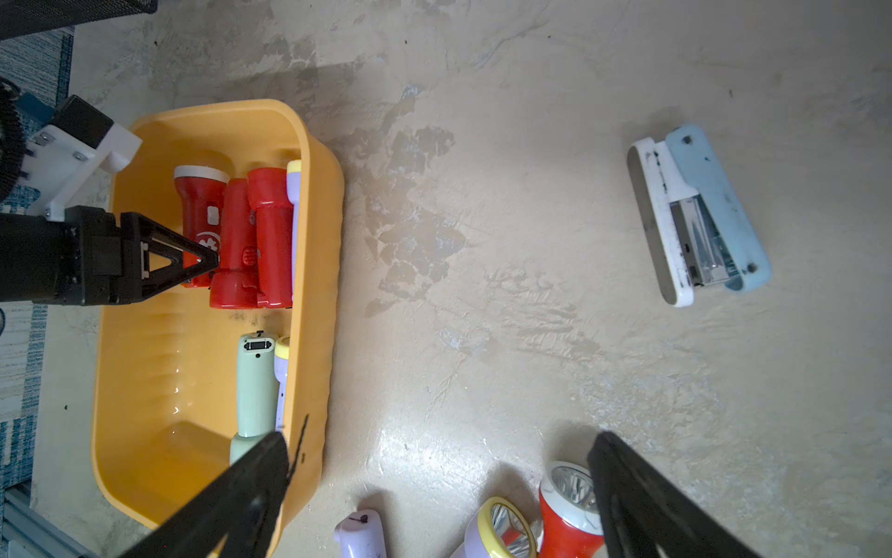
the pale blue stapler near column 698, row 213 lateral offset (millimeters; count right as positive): +160
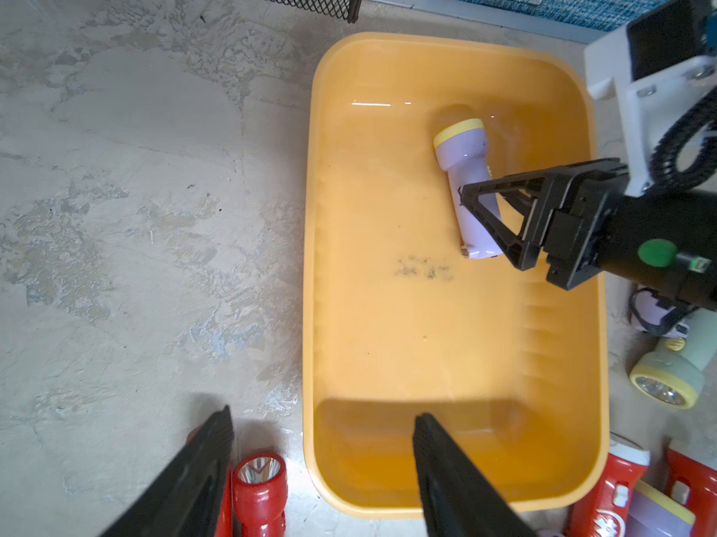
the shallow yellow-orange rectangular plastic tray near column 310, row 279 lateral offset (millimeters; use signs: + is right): -12
